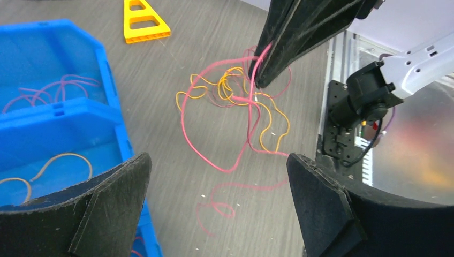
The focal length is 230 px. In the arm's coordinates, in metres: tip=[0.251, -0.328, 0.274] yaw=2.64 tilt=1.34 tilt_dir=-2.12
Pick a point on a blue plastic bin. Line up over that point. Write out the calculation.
Blue plastic bin: at (49, 50)
Spot straight below the gripper: (195, 210)
Offset right in the image ≈ -0.251 m
Offset up in the image ≈ 0.226 m
Image right, in the arm's axes = (cos(yaw), sin(yaw)) = (cos(2.64), sin(2.64)) = (-0.877, 0.481)
Image up, in the arm's axes = (-sin(yaw), cos(yaw)) = (-0.481, -0.877)
Move = offset right × image right + offset up × image up = -0.251 × (-0.877, 0.481) + 0.226 × (-0.481, -0.877) = (0.111, -0.319) m
Goal = tip + move = (0.251, -0.328) + (0.111, -0.319) = (0.362, -0.647) m
Distance to move = √(0.111² + (-0.319)²) = 0.338 m
Lined up already (within 0.02 m)? 0.338 ≥ 0.02, so no
